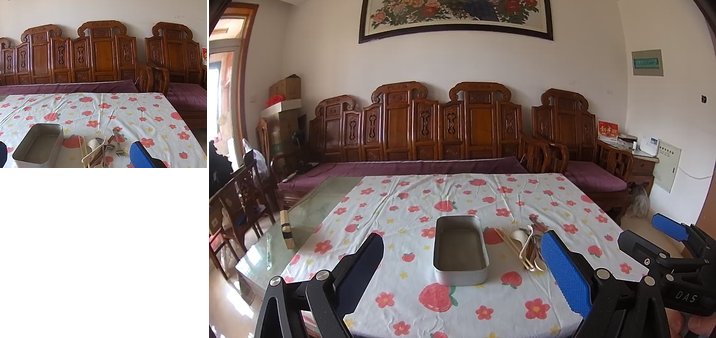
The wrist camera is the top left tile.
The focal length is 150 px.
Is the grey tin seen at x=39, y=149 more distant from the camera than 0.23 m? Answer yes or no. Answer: yes
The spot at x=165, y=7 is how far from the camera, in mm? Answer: The depth is 1472 mm.
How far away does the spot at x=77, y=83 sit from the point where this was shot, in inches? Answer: Around 61.6 in.
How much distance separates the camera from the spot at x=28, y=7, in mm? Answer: 1513 mm from the camera.
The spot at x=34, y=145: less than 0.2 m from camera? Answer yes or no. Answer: no
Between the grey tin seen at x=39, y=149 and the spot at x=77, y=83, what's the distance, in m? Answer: About 1.138 m.
